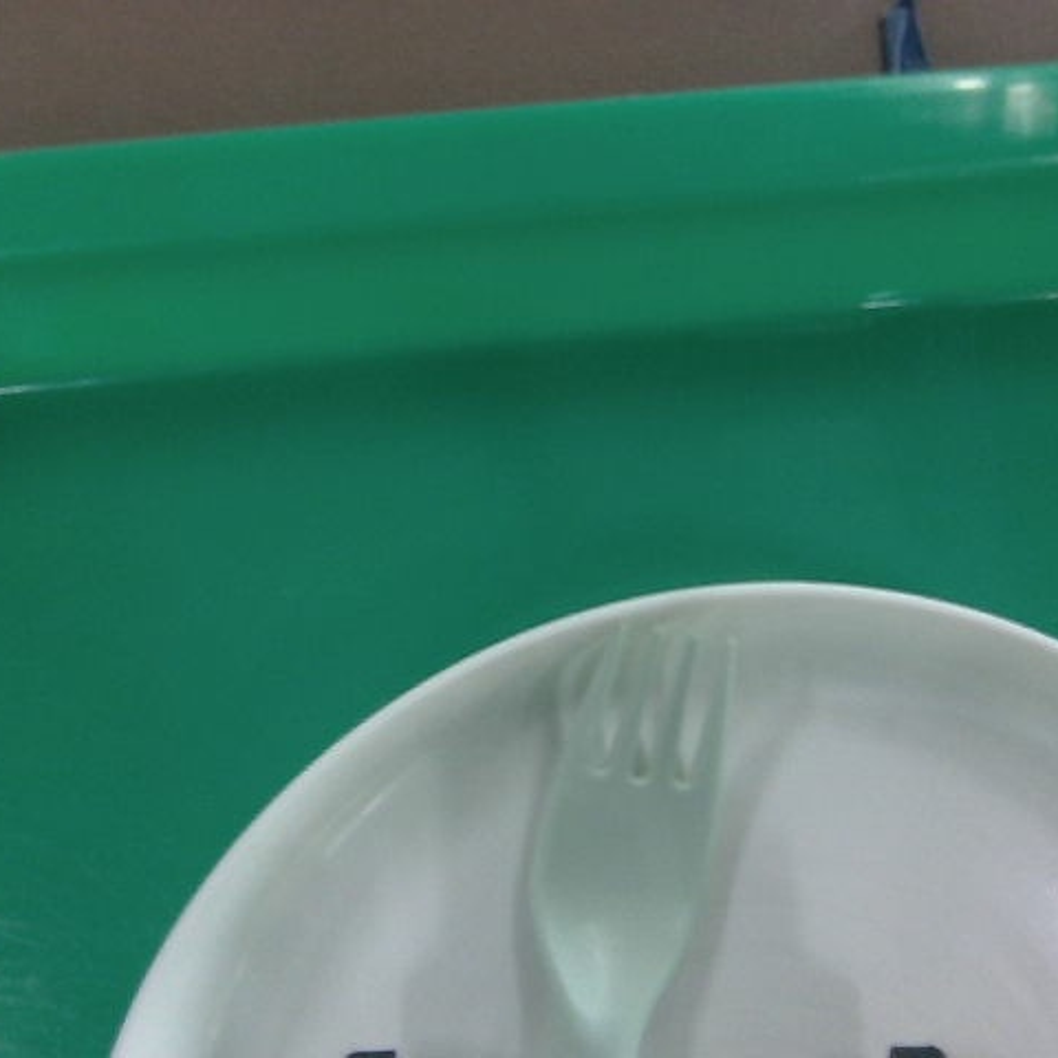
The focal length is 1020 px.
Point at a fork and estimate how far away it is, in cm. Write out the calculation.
Pixel: (620, 865)
Edges: (539, 833), (707, 855)
Apparent size = √((707 - 539)² + (855 - 833)²) = 169 px
Real size ≈ 2.5 cm
Distance = focal length · real size / apparent size = 1020 · 2.5 / 169 = 15.1 cm
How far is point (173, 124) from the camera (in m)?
0.164
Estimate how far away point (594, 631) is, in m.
0.147
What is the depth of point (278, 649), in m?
0.161
